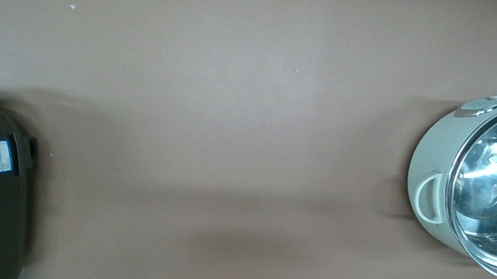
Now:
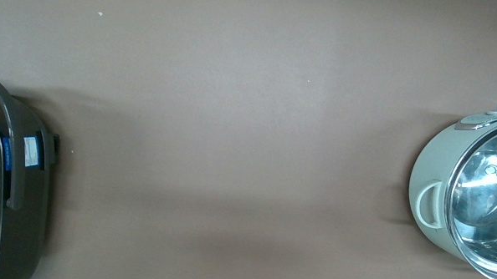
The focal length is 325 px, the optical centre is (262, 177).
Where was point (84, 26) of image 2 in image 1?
[56, 20]
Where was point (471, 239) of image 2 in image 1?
[475, 232]
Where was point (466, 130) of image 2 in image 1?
[467, 117]
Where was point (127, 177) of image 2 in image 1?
[110, 179]
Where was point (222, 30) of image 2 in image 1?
[204, 19]
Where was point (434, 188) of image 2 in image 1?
[434, 180]
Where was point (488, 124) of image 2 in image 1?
[490, 109]
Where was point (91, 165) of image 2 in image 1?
[72, 168]
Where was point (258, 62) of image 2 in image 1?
[243, 52]
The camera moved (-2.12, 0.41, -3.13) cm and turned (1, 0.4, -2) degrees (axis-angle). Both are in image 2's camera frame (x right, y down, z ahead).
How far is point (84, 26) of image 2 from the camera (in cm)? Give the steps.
Match in image 1: (56, 20)
Lens distortion: small
Without the rotation = (56, 20) rotated by (-1, -0.4, 2) degrees = (60, 19)
Parallax in x = 60 − 84 = -24 px
Pixels from centre = 60 − 262 = -202 px
Depth = (focal length × move right − pixels from centre × move ahead) ÷ parallax = (325 × (-2.12) − (-202) × (-3.13)) ÷ (-24) = (-689 − 632.26) ÷ (-24) = -1321.26 ÷ (-24) = 55.1 cm
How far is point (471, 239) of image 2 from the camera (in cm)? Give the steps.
Match in image 1: (475, 232)
Lens distortion: small
Without the rotation = (475, 232) rotated by (-1, -0.4, 2) degrees = (470, 245)
Parallax in y = 245 − 239 = 6 px, too small to triangulate
Depth by eye ≈ 55.7 cm
